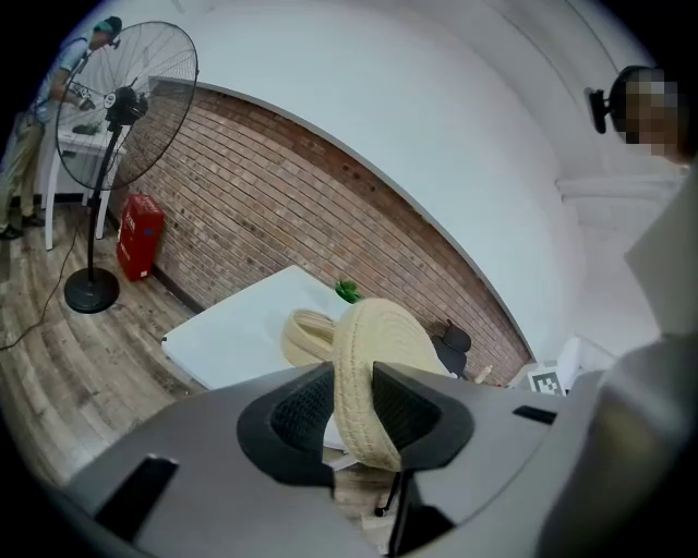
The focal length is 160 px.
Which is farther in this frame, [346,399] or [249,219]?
[249,219]

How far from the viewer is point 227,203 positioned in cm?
81.5

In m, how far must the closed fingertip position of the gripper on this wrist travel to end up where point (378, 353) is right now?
0.025

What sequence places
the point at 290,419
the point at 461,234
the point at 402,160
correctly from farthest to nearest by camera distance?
the point at 461,234, the point at 402,160, the point at 290,419

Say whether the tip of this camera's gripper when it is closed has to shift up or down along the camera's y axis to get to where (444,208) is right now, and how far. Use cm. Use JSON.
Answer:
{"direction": "up", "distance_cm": 46.2}

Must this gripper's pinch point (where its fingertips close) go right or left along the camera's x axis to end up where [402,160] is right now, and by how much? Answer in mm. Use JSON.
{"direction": "right", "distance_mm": 260}

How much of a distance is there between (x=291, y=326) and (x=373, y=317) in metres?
0.257

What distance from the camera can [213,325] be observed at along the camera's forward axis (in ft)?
0.917

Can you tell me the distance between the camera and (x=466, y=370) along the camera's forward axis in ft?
4.416

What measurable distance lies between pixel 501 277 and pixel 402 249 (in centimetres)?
78.4

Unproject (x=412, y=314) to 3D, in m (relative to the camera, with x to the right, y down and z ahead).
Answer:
(0.433, 0.233, 1.111)

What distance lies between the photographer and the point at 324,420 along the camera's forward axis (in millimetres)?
92

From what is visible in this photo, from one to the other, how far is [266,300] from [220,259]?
73.4 centimetres

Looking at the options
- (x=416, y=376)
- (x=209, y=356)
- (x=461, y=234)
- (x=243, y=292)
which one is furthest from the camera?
(x=461, y=234)

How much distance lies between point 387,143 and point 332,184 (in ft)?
1.234

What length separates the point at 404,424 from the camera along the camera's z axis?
0.241 ft

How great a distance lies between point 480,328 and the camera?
4.011 ft

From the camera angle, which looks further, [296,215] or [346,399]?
[296,215]

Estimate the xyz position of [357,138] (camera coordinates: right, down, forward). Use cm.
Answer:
(2.9, -72.5, 68.1)

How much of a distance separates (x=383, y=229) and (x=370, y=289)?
379 mm

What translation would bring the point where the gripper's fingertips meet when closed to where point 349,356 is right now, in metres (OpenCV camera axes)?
(-0.009, 0.001, 0.002)

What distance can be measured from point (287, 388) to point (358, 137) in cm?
99.7

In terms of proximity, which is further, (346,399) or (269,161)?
(269,161)

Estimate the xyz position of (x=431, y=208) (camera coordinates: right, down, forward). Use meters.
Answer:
(0.434, -0.398, 0.803)

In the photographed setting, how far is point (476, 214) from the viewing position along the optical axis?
824 millimetres

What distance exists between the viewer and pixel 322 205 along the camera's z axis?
34.69 inches

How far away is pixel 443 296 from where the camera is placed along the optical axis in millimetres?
1098
